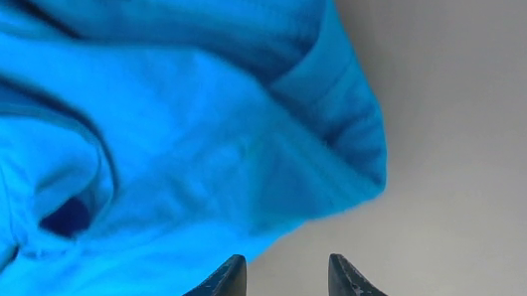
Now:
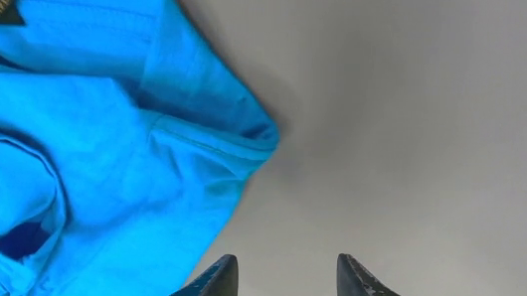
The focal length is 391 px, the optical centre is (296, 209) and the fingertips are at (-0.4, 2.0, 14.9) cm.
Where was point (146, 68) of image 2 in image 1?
[294, 70]
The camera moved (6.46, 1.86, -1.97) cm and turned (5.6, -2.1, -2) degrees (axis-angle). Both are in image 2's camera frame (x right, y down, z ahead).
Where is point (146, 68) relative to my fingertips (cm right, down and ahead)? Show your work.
Match in image 1: (294, 70)
Lens distortion: small
With the camera's turn undone = (294, 70) rotated by (-5.6, 2.1, 2) degrees = (312, 112)
Disparity in x = 312 - 146 = 166 px
Pixels from centre = 312 - 296 = 16 px
Depth = (focal length * move right - pixels from centre * move ahead) / disparity = (391 * 6.46 - 16 * (-1.97)) / 166 = (2525.86 - (-31.52)) / 166 = 2557.38 / 166 = 15.4 cm
Right of the camera: about -6.0 cm
Down from the camera: about -5.7 cm
Offset = (right, down, depth) - fingertips = (-6.0, -5.7, 15.4) - (-0.4, 2.0, 14.9) = (-5.6, -7.7, 0.5) cm
Is that point where the fingertips would close? no
